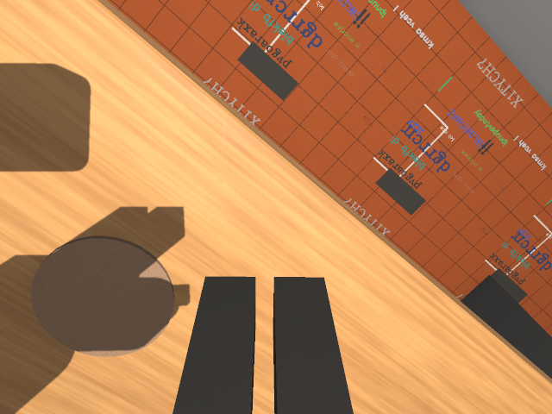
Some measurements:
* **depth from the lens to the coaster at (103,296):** 14.1 inches
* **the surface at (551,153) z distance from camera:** 42.4 inches
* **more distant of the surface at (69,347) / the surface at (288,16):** The surface at (288,16)
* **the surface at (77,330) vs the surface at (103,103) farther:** The surface at (77,330)
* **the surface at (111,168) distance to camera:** 13.0 inches
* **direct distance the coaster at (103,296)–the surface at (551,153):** 40.6 inches
